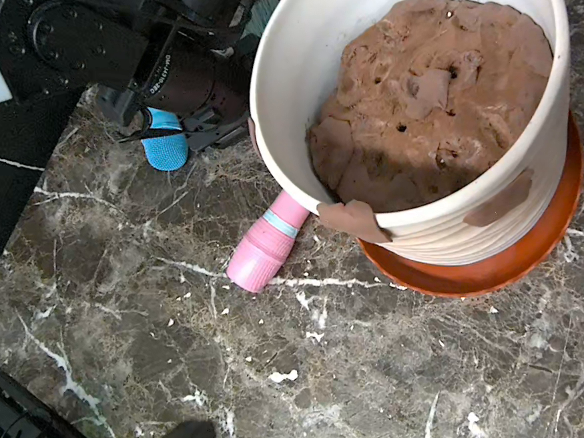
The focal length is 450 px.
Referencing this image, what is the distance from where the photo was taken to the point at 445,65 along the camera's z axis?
0.304 metres

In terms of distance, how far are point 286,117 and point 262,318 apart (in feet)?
0.699

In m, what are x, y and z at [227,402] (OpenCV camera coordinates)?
(-0.053, 0.161, 0.472)

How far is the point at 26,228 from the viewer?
0.710 m

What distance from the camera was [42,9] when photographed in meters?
0.275

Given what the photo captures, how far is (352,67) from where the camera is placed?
34.8cm

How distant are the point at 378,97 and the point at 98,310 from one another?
1.384 ft

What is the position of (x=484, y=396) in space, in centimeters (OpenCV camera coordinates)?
(15.3, 13.2, 34.0)

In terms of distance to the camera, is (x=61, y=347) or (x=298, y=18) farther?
(x=61, y=347)

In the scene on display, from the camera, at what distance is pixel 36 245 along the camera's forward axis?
2.262 feet

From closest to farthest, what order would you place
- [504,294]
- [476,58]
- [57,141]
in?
1. [476,58]
2. [504,294]
3. [57,141]

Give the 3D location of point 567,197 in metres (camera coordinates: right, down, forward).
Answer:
(0.214, -0.014, 0.310)

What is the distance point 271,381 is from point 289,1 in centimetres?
31.3

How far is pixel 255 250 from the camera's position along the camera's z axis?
17.43 inches

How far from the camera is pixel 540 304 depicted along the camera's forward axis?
329mm

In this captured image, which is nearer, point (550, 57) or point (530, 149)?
point (530, 149)

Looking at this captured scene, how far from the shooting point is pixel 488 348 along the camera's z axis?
1.131 ft

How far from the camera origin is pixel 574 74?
34.9 centimetres

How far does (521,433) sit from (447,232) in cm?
18.4

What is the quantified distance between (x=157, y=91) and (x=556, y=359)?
346 mm

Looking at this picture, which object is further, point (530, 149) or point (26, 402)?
point (26, 402)

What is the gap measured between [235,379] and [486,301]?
0.828 feet

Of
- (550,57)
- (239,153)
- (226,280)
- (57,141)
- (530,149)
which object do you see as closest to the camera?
(530,149)
